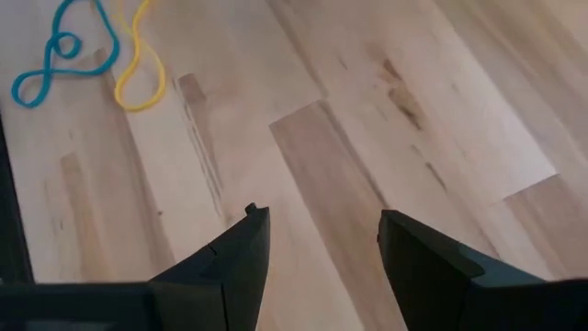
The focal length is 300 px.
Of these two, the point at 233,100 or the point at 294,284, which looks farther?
the point at 233,100

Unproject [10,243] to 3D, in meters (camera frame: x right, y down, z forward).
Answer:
(-0.196, 0.052, 0.202)

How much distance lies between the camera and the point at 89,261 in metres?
0.19

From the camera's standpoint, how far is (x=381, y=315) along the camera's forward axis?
0.16 meters

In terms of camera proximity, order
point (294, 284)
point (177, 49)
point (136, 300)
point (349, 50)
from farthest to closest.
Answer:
point (177, 49) → point (349, 50) → point (294, 284) → point (136, 300)

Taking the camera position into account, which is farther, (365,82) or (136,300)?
(365,82)

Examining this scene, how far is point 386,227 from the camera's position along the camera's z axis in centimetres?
9.5

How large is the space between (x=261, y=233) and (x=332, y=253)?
0.10 metres

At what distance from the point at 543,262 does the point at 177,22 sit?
277 millimetres

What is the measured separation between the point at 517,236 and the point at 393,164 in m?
0.07

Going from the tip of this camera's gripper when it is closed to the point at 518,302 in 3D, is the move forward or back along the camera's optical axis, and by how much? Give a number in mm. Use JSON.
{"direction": "back", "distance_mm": 62}

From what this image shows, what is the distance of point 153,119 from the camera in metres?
0.21

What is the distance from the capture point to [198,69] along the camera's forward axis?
211 mm

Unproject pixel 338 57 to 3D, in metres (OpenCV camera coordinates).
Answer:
(0.026, -0.071, 0.196)

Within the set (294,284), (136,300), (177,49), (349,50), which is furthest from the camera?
(177,49)

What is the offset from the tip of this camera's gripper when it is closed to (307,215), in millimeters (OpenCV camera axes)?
(-6, 11, 69)

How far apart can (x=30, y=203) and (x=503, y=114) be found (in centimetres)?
31.4

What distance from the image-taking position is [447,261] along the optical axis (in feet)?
0.21

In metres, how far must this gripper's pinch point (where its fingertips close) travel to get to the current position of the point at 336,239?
0.07

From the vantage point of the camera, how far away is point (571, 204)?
158 mm

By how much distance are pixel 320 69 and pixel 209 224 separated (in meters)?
0.12

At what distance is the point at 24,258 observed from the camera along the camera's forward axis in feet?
0.65

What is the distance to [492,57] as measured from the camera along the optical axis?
0.18m

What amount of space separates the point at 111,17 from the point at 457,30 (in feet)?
0.83

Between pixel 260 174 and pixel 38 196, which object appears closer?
pixel 260 174

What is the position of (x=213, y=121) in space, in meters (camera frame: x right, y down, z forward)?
(-0.057, -0.030, 0.201)

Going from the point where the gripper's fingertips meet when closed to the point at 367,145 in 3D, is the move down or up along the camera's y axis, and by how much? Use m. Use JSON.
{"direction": "up", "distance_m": 0.031}
